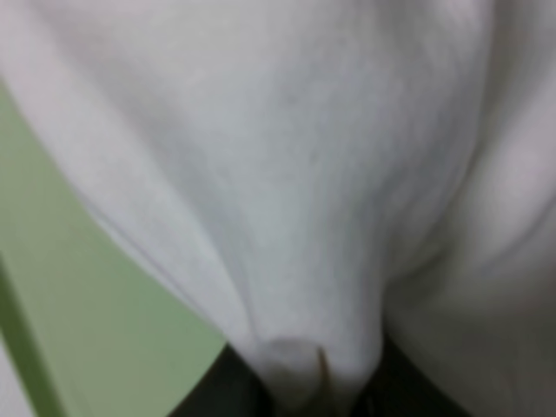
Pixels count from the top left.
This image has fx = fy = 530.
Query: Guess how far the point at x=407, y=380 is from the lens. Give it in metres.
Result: 0.088 m.
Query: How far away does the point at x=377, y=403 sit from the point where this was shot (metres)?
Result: 0.083 m.
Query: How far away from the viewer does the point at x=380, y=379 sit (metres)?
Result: 0.088 m.
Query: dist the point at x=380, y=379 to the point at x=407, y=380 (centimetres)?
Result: 0.5 cm.
